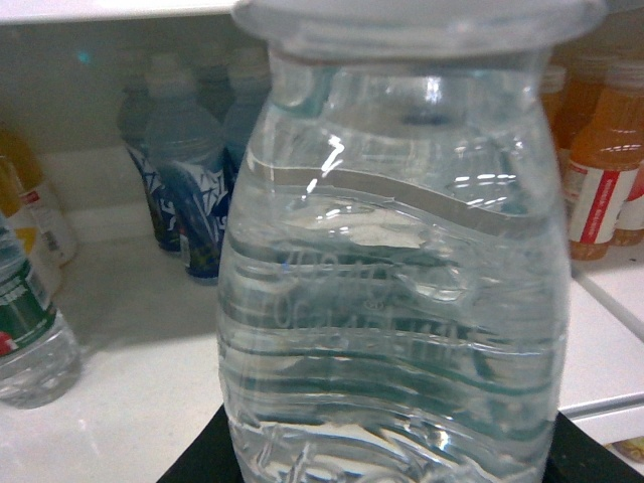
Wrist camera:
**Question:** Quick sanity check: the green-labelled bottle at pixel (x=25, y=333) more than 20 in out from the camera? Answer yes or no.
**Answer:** No.

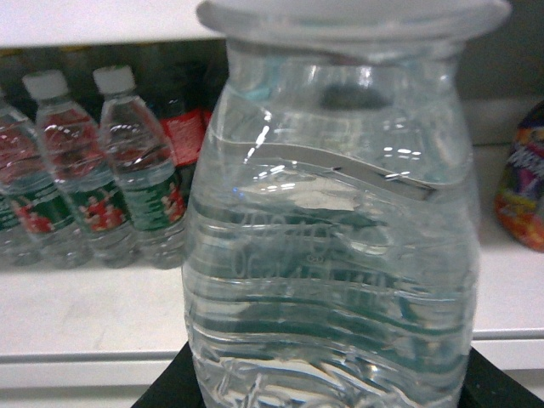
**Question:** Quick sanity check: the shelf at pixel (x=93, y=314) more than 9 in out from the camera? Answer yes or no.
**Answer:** Yes.

